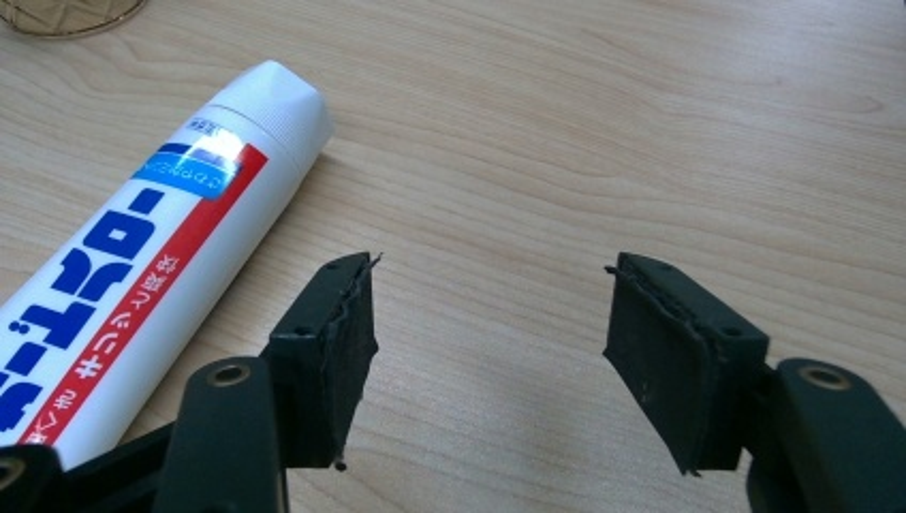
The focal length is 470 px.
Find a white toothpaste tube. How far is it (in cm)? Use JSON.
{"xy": [105, 315], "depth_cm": 11.9}
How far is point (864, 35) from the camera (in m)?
0.240
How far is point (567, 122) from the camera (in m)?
0.200
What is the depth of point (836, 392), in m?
0.060
